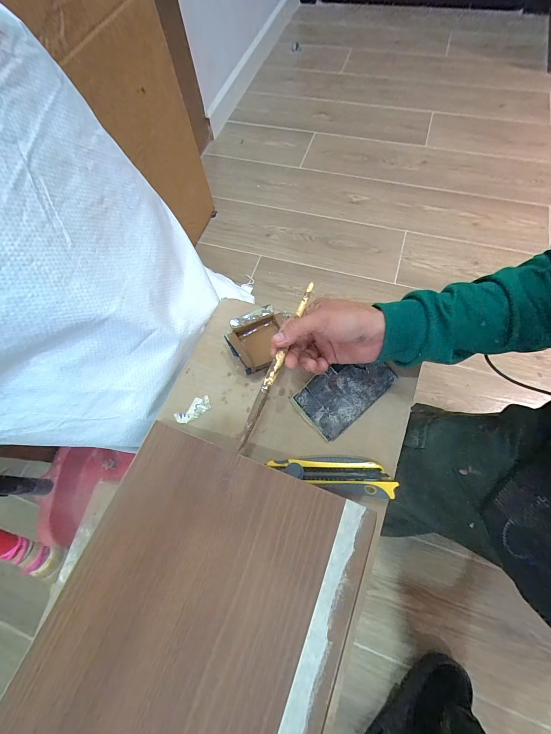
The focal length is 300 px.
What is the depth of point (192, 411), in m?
0.381
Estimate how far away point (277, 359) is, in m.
0.325
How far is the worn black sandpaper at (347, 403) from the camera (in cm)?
37.5
